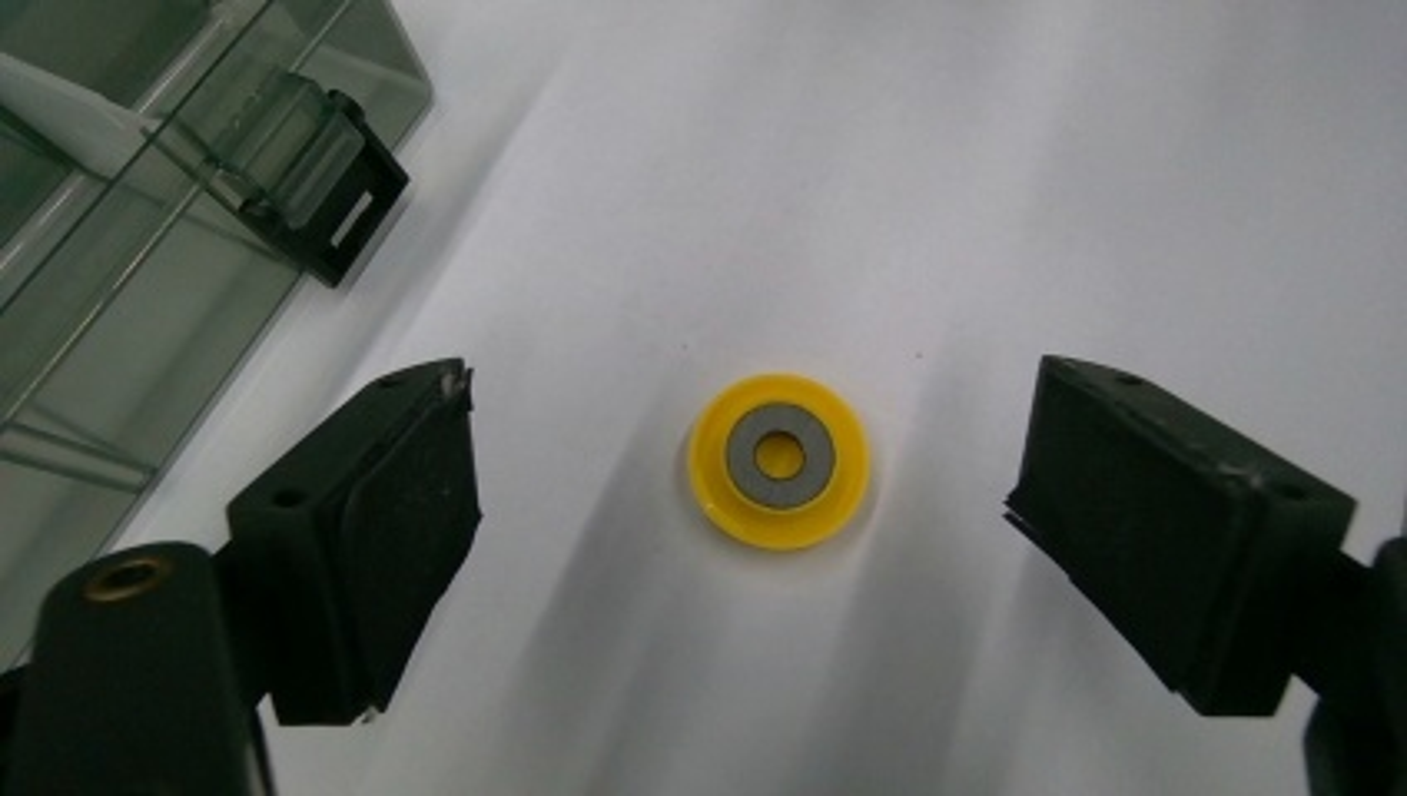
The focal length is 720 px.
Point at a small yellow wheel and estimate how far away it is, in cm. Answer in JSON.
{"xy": [778, 456], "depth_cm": 11.9}
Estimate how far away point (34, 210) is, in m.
0.150
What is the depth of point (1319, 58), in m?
0.147
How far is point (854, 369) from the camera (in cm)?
13.0
